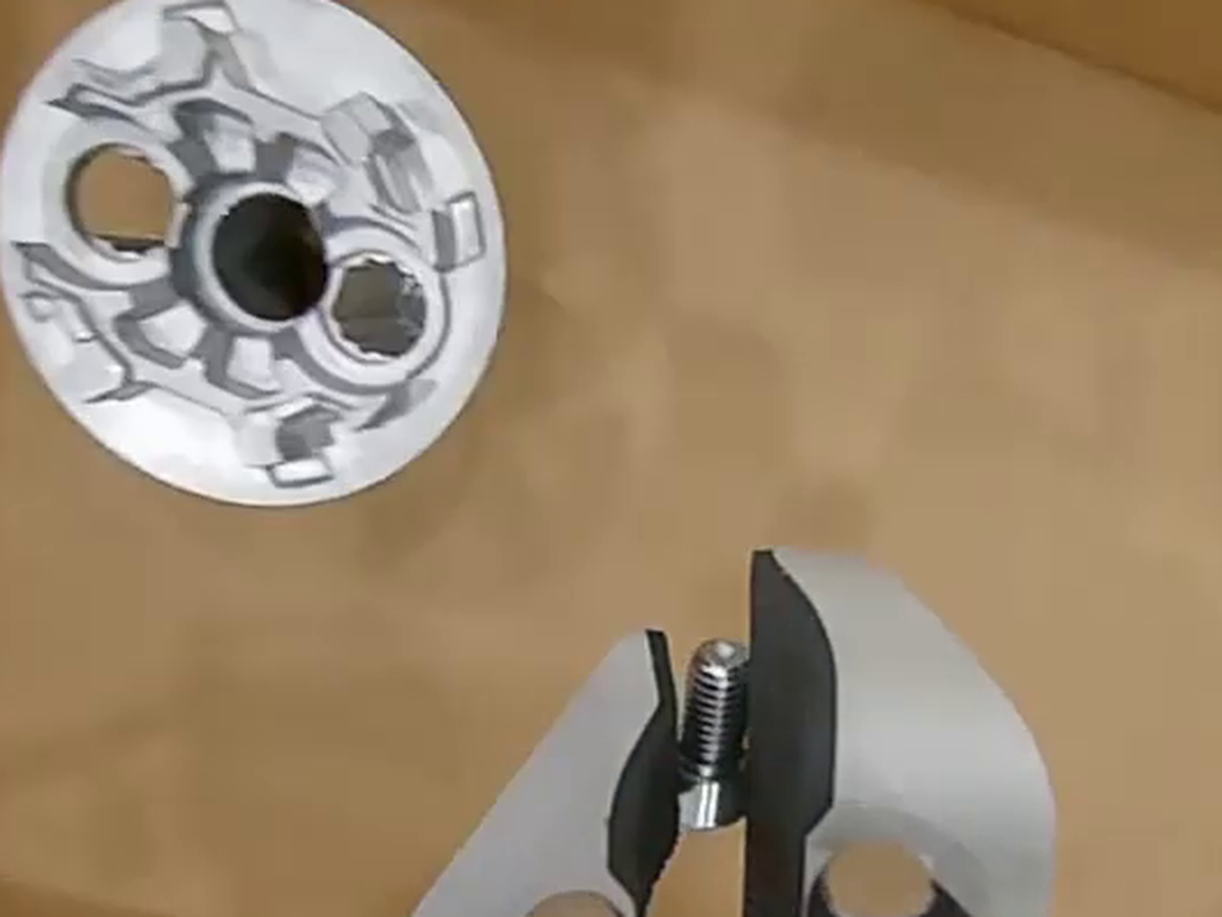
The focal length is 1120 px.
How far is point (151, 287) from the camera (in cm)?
12.5
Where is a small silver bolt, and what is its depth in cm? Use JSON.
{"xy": [712, 731], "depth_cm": 12.1}
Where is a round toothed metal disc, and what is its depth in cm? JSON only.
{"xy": [250, 241], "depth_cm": 12.5}
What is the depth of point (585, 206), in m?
0.18
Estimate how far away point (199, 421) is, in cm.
13.0
